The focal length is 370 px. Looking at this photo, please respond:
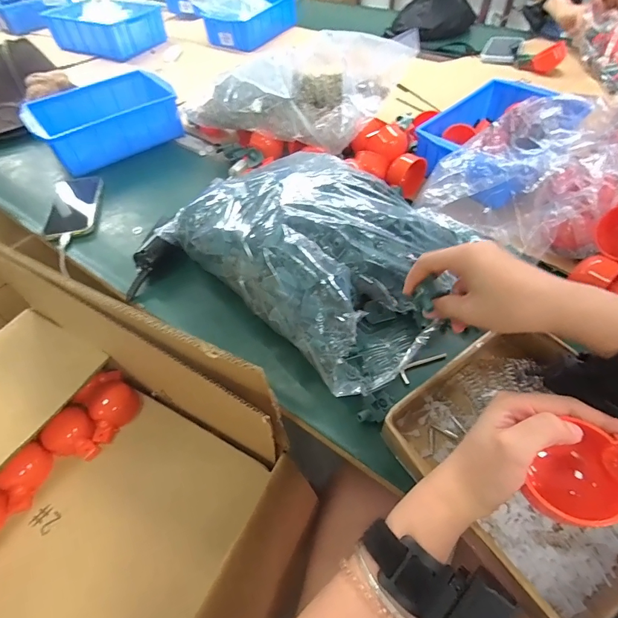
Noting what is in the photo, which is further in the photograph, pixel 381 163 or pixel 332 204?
pixel 381 163

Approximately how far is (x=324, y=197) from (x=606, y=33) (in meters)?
0.846

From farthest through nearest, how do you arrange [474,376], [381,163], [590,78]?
[590,78], [381,163], [474,376]

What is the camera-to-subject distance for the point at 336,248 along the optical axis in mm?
409

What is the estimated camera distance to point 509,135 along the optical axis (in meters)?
0.417

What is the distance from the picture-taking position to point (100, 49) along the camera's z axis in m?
1.017

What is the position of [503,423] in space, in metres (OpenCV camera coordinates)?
(0.132, 0.078, 0.251)

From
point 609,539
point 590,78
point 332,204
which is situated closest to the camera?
point 609,539

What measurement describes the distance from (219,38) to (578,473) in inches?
50.27

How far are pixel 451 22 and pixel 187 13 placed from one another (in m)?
0.826

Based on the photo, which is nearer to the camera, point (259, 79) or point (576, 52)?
point (259, 79)

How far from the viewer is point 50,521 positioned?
463mm

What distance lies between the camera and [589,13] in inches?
32.15

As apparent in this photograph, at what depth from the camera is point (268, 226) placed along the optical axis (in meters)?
0.412

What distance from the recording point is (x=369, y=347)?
432 millimetres

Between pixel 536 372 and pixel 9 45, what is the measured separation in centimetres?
115.8

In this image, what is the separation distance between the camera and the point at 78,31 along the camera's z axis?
100.0cm

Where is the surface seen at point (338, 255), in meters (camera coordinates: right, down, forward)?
(0.033, -0.059, 0.407)

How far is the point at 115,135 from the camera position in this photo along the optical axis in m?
0.667

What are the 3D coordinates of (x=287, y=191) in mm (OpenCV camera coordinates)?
(-25, -136, 429)

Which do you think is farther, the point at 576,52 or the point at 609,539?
the point at 576,52

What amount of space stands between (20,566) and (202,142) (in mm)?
700

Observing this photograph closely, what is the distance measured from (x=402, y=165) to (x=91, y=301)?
1.517 ft
